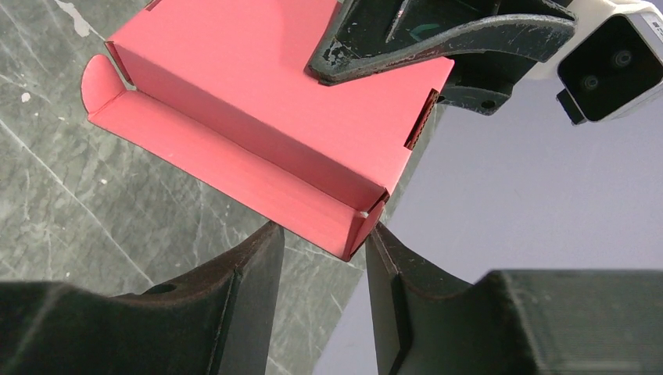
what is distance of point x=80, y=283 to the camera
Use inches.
13.7
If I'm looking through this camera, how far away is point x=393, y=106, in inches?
5.6
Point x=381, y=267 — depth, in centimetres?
9.1
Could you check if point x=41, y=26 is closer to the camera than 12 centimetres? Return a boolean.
False
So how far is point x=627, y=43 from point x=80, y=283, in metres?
0.480
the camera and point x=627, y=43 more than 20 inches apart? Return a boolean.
False
